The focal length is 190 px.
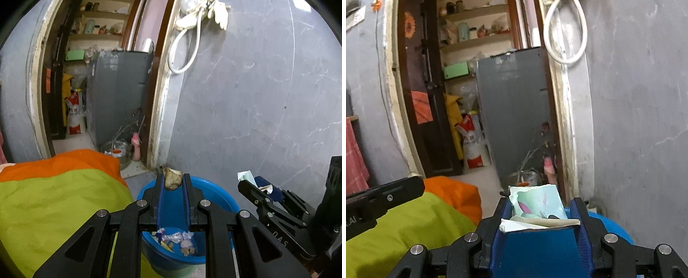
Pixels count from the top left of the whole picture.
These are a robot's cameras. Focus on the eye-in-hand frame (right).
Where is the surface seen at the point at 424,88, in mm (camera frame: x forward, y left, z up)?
(1406, 790, 438)

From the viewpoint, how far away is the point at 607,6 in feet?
1.488

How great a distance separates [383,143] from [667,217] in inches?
43.82

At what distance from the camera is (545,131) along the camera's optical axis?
1148 millimetres

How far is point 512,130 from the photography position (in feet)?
3.752

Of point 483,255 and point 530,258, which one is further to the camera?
point 530,258

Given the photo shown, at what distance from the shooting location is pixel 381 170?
27.61 inches

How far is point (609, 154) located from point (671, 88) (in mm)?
417

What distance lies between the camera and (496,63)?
3.396 ft

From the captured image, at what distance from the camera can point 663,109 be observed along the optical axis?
0.367 metres

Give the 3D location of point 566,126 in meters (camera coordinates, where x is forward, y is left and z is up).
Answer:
(0.800, -0.219, 0.057)

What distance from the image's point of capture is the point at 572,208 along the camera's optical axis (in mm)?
108

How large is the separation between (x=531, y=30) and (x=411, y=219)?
177.2cm

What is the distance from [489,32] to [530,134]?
1378mm

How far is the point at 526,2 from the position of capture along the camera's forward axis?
4.808 ft

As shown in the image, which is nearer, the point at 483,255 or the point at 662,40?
the point at 483,255

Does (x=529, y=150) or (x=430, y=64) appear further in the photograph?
(x=430, y=64)
